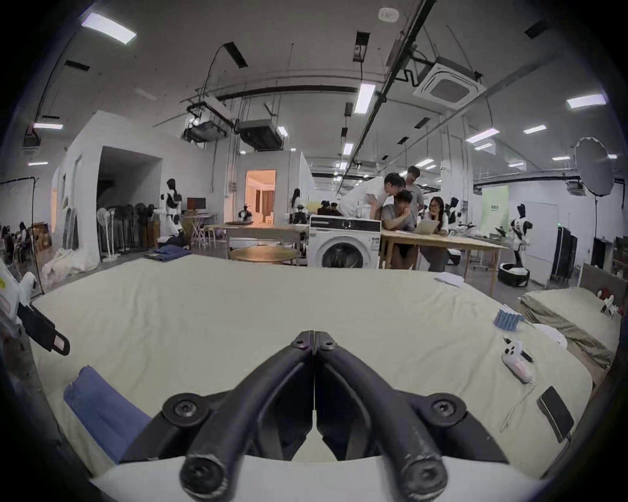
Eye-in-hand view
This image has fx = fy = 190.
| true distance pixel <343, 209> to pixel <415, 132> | 808 cm |
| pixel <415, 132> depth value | 663 cm |
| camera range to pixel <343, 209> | 207 cm |
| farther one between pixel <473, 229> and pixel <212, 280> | pixel <473, 229> |
